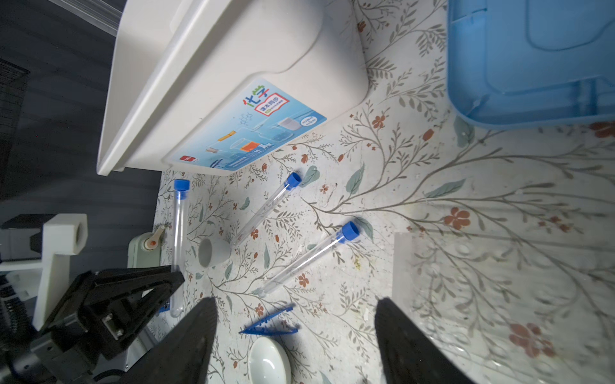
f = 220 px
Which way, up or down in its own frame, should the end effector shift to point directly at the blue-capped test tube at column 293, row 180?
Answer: down
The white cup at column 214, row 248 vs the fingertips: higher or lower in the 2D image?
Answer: higher
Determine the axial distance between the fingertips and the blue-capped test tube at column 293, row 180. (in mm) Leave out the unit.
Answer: 178
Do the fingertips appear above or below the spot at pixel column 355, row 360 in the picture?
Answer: above
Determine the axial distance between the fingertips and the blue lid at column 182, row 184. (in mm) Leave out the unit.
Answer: 152
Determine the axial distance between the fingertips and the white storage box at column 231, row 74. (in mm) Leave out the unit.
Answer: 111
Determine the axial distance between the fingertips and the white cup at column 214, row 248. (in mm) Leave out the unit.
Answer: 189
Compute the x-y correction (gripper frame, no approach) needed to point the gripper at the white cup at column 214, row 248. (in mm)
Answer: 119 to the left, 135 down
